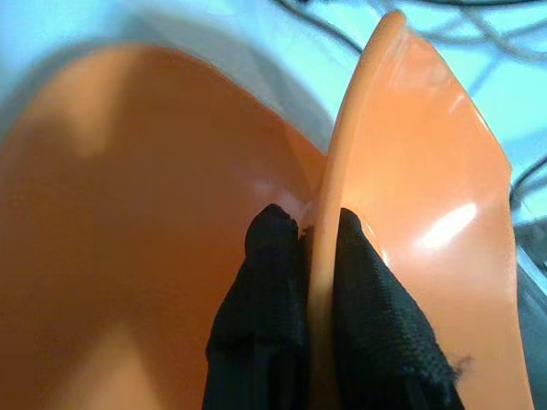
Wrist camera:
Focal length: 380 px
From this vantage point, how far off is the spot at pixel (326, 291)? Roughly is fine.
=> 66mm
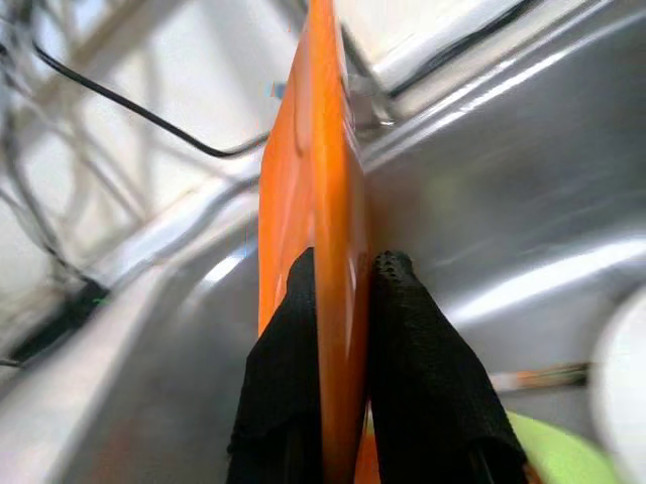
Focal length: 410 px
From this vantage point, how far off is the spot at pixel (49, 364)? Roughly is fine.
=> 425mm
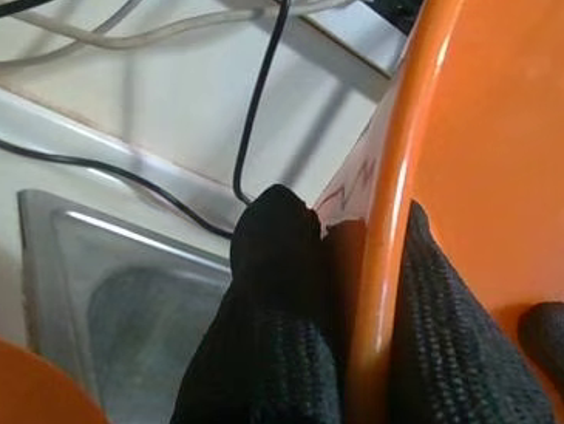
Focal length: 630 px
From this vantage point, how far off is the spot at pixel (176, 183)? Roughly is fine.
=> 540mm
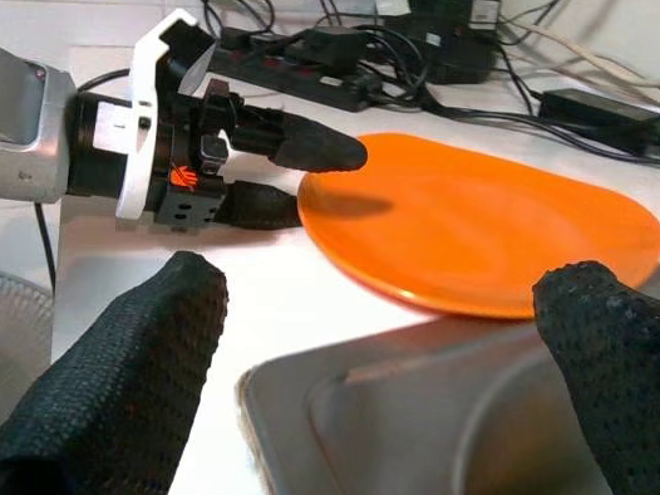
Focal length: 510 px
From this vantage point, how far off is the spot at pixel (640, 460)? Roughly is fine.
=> 69mm
